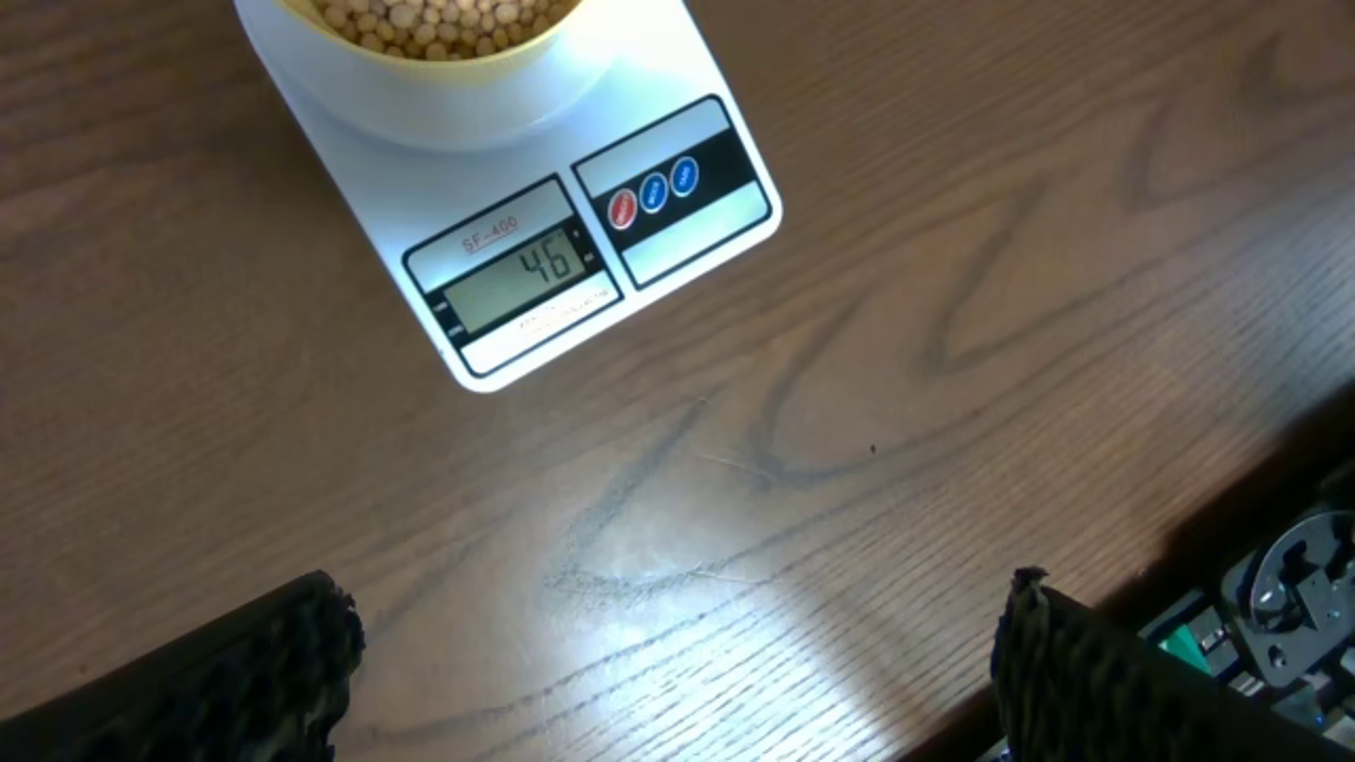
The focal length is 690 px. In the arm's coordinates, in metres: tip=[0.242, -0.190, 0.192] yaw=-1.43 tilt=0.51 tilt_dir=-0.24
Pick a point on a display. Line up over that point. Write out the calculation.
Display: pixel (543, 265)
Spot straight below the gripper: (583, 467)
Error right in the picture: about -0.019 m
Error up in the picture: about 0.082 m
Picture right, in the arm's axes = (cos(yaw), sin(yaw)) = (cos(-1.43), sin(-1.43)) = (0.140, -0.990)
Picture up, in the arm's axes = (-sin(yaw), cos(yaw)) = (0.990, 0.140)
Move = error right * picture right + error up * picture up = -0.019 * (0.140, -0.990) + 0.082 * (0.990, 0.140) = (0.079, 0.030) m
Goal = tip + move = (0.242, -0.190) + (0.079, 0.030) = (0.321, -0.160) m
Distance to move = sqrt(0.079^2 + 0.030^2) = 0.085 m
Lined up to begin with (within 0.02 m)? 0.085 >= 0.02, so no
